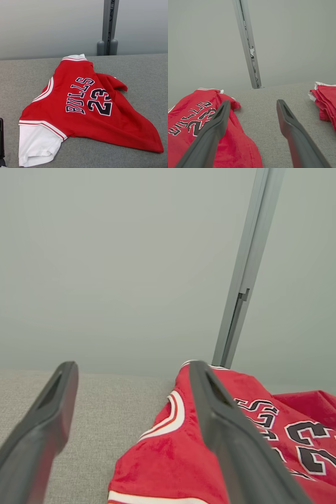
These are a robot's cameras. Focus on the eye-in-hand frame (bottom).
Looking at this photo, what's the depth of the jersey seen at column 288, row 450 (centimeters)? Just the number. 31.9
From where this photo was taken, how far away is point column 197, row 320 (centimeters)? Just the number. 76.7
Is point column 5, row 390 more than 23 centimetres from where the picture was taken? yes
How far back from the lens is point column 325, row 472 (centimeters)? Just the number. 29.5
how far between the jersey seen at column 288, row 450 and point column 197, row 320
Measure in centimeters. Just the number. 48.3
